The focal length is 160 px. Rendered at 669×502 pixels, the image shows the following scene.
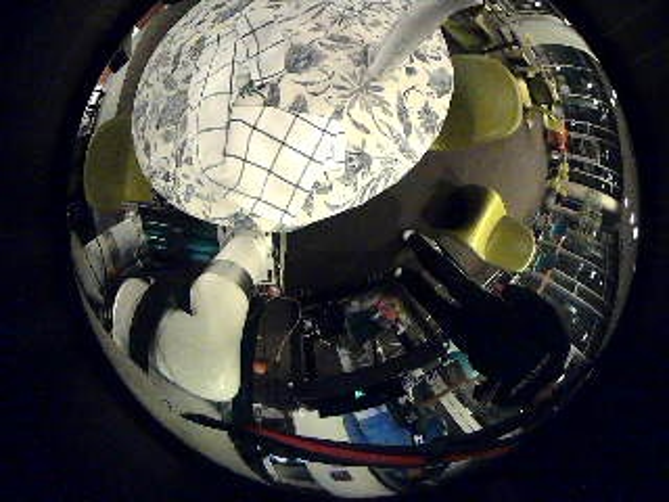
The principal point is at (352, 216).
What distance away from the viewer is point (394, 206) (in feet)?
4.090

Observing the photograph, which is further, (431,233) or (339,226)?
(431,233)

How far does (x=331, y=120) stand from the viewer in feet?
0.843

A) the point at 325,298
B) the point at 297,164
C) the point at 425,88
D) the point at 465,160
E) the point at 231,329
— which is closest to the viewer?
the point at 231,329

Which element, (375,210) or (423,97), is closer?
(423,97)

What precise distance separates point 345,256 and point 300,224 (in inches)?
38.60

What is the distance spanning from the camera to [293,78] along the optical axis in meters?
0.227

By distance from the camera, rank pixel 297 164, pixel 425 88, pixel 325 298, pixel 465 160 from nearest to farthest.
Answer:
pixel 297 164 → pixel 425 88 → pixel 325 298 → pixel 465 160

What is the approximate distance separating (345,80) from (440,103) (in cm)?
24.4

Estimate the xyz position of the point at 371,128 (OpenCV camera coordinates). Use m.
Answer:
(0.032, -0.167, 0.294)

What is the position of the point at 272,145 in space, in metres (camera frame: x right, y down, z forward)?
(-0.138, -0.111, 0.233)

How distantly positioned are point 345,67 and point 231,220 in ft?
1.253

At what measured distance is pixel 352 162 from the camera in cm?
30.1

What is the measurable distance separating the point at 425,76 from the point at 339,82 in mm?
225

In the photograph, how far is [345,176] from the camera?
0.305m

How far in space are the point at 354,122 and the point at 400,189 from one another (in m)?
1.011

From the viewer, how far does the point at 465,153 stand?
4.378 feet

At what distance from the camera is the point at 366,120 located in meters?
0.287

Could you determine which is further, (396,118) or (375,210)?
(375,210)

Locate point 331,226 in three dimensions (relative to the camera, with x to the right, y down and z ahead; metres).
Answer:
(-0.173, 0.109, 1.134)

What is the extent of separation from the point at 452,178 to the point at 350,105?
1.440 meters

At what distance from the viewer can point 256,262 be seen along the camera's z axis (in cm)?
27.7

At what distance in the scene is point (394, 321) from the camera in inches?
42.10
